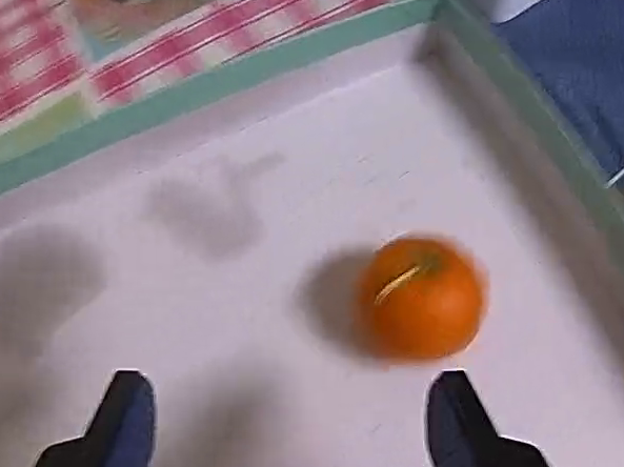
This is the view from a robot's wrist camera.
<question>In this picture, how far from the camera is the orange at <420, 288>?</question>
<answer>6.4 inches or so.</answer>
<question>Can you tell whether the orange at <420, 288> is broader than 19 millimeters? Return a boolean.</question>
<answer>true</answer>
